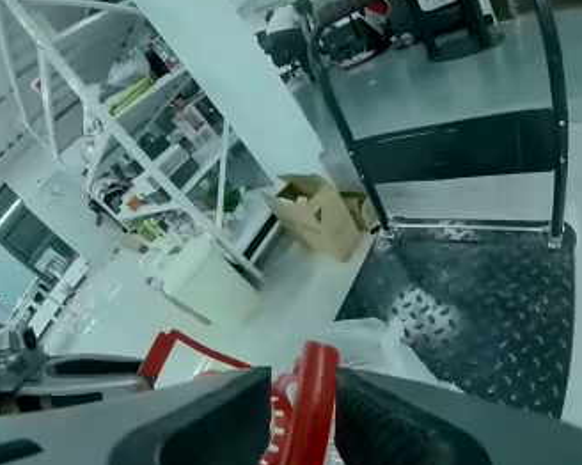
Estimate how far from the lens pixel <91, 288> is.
It's 4.06 m away.

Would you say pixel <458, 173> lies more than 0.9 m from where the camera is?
no

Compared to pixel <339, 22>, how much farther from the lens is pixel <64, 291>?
Pixel <64, 291> sits 1.90 m further back.

